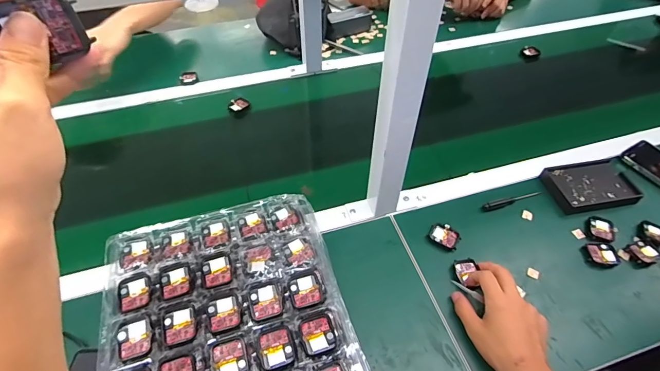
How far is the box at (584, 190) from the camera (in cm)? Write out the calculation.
Edge pixels: (539, 176), (642, 197)
Physical size ≈ 18.9 cm
Size in pixels = sqrt((642 - 539)^2 + (197 - 176)^2) = 105 px
Focal length ≈ 360 px
Distance = focal length * physical size / size in pixels = 360 * 18.9 / 105 = 64.8 cm
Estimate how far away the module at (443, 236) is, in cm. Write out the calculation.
Edge pixels: (430, 228), (458, 242)
Physical size ≈ 5.1 cm
Size in pixels = sqrt((458 - 430)^2 + (242 - 228)^2) = 31 px
Distance = focal length * physical size / size in pixels = 360 * 5.1 / 31 = 59.2 cm
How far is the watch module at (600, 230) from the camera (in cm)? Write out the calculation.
Edge pixels: (585, 228), (614, 228)
Physical size ≈ 4.8 cm
Size in pixels = 614 - 585 = 29 px
Distance = focal length * physical size / size in pixels = 360 * 4.8 / 29 = 59.6 cm
